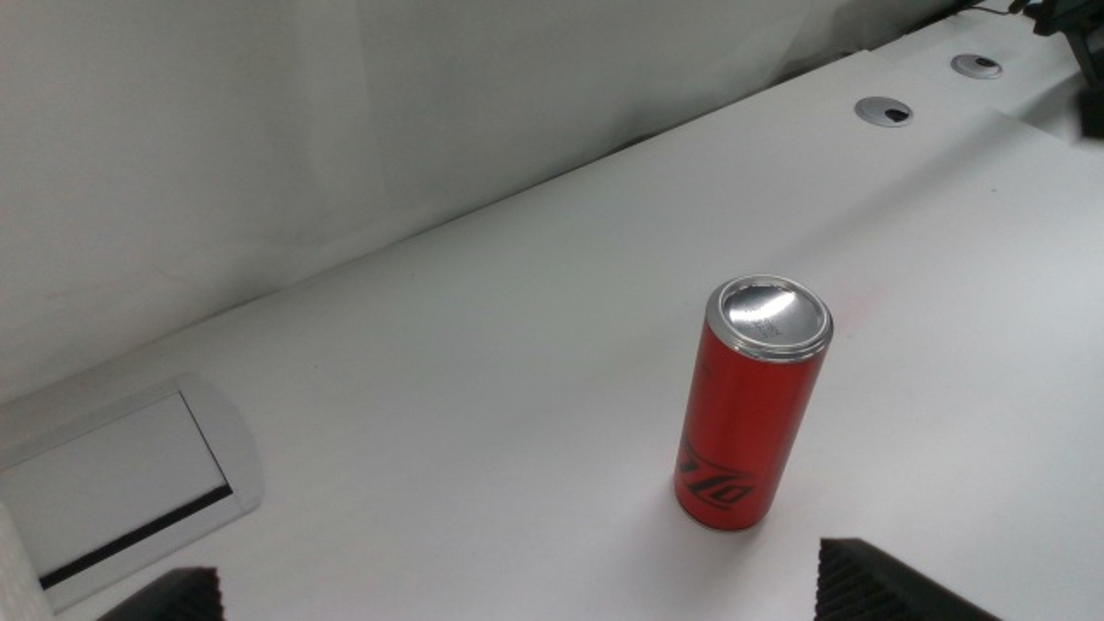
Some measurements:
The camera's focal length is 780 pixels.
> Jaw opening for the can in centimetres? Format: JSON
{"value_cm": 4.9}
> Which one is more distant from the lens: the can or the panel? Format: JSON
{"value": "panel"}
